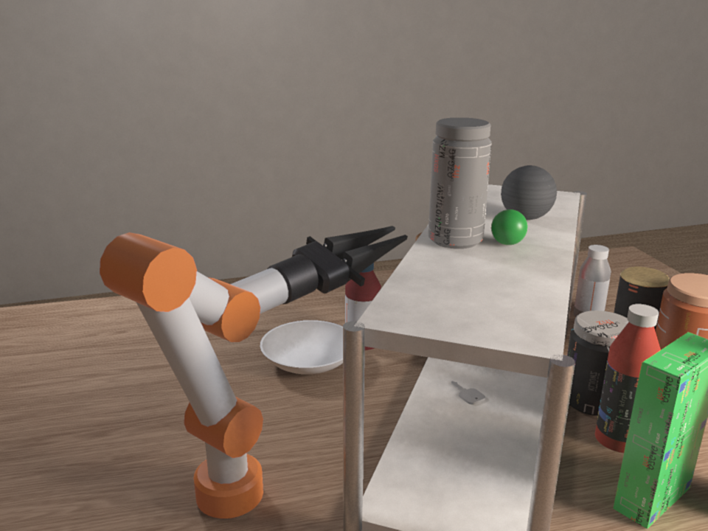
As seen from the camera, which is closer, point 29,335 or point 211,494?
point 211,494

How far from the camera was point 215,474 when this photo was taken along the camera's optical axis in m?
0.670

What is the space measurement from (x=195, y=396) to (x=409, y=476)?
0.247 metres

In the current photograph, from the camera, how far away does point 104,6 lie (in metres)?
2.736

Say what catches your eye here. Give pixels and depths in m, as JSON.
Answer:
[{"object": "jar", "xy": [459, 182], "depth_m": 0.706}, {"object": "bowl", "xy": [304, 346], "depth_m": 0.988}]

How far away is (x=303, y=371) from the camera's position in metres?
0.892

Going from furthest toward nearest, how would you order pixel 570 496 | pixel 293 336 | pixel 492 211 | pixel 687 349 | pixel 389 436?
pixel 293 336, pixel 492 211, pixel 389 436, pixel 570 496, pixel 687 349

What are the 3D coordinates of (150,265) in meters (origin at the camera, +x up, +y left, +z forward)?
(0.000, 0.155, 0.513)

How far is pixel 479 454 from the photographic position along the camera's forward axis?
742 millimetres

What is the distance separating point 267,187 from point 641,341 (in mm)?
2641

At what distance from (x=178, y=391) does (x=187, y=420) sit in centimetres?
23.7

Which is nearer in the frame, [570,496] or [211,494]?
[211,494]

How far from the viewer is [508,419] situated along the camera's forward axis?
0.803m

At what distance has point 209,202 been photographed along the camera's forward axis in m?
3.169

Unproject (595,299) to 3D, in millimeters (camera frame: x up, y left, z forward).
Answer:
(-53, -381, 1060)

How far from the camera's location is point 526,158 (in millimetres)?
3595

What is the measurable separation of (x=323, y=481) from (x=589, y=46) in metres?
3.299

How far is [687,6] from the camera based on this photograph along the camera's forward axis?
354.4 centimetres
